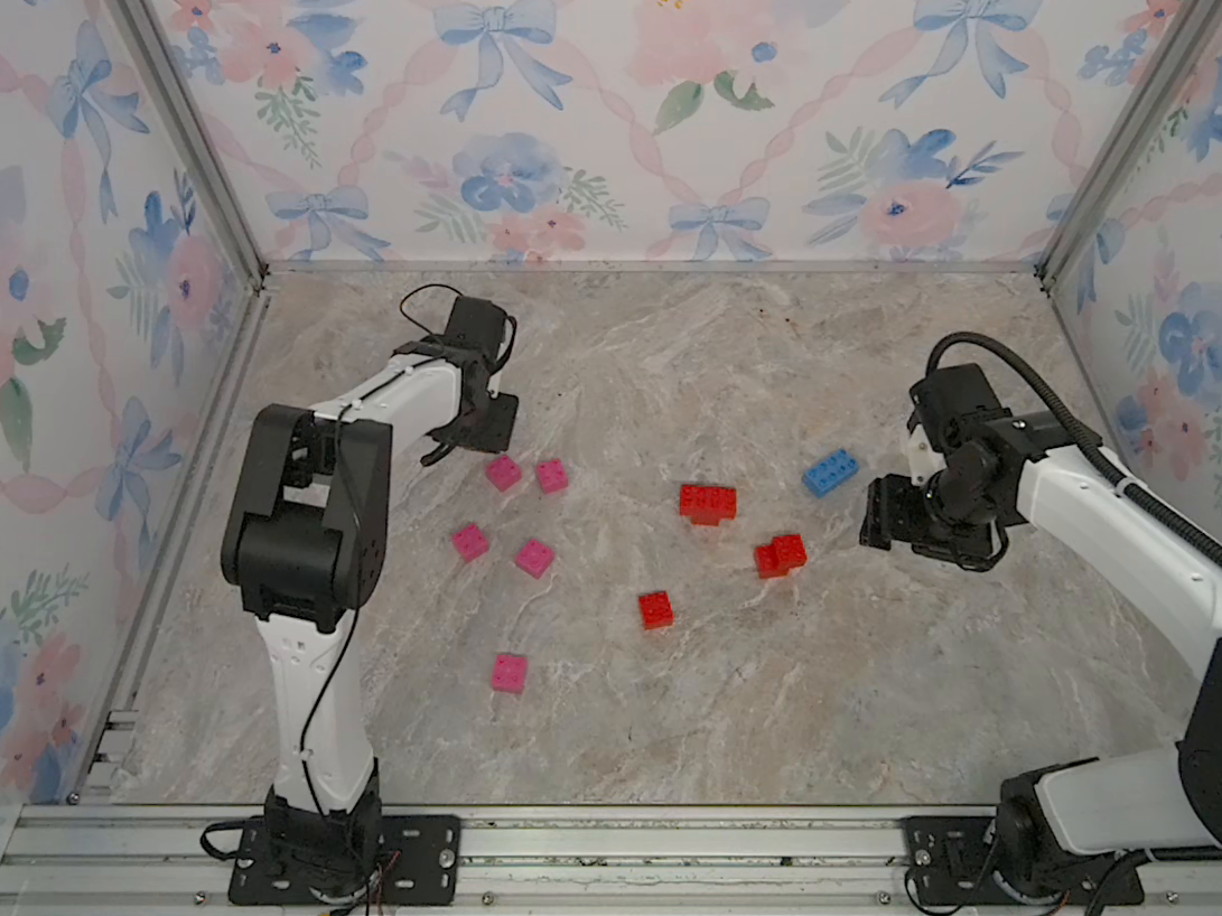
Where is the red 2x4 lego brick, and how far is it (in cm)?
(700, 504), 95.1 cm
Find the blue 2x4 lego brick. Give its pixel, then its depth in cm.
(830, 473), 99.3 cm
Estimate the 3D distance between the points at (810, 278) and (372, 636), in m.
0.764
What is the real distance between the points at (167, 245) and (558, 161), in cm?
50.9
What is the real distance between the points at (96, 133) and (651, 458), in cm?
71.9
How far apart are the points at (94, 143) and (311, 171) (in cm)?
28.4
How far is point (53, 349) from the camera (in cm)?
81.9
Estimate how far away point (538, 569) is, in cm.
92.3
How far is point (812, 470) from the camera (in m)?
1.003
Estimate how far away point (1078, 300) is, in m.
1.223
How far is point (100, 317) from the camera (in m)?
0.897
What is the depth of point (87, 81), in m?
0.884
